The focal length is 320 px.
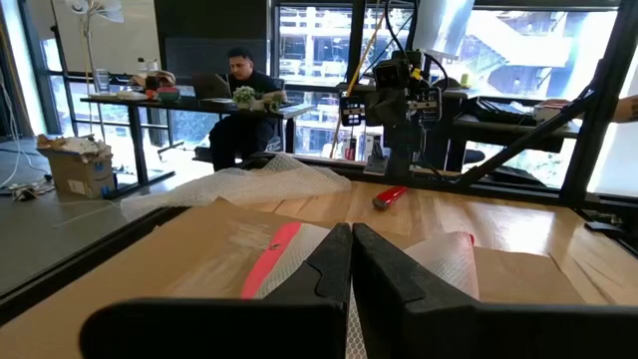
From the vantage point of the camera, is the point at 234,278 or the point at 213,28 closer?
the point at 234,278

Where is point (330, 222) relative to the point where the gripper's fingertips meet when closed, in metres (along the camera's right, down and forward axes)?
(0.004, 0.047, 0.419)

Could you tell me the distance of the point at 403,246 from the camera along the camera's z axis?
18.23 inches

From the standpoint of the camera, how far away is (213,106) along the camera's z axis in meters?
2.21

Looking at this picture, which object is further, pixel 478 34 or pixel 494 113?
pixel 478 34

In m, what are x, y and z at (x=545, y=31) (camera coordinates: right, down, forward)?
(1.865, -1.261, 2.664)

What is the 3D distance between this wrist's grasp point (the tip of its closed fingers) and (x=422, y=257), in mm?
238

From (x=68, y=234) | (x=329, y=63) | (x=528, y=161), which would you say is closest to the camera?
(x=528, y=161)

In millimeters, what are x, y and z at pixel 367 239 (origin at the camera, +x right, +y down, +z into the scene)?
(12, 16, 89)

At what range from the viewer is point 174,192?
551mm

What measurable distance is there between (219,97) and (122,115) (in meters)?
1.71

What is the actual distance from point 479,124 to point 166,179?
295.6 cm

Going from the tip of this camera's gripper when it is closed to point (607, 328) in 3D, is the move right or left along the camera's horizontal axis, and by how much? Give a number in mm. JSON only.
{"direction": "right", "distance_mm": 21}

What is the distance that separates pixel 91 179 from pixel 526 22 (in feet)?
12.61

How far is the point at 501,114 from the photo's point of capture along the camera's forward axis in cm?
106.6

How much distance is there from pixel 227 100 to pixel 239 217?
2036 millimetres

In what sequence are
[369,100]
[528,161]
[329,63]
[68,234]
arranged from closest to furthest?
[369,100], [528,161], [68,234], [329,63]

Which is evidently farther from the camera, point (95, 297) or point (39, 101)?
point (39, 101)

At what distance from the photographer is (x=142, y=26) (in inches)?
128.59

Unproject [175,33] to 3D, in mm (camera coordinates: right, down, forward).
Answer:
(-1473, -1504, 3230)

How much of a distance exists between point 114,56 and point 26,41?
4.035 feet

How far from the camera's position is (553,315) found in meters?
0.04

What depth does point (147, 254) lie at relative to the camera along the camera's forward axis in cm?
39.2

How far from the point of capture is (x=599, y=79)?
58.0cm

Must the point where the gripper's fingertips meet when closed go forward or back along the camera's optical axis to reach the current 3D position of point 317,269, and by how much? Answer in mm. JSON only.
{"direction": "back", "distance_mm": 39}

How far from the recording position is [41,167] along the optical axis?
3206 millimetres

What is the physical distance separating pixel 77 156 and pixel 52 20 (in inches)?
79.58
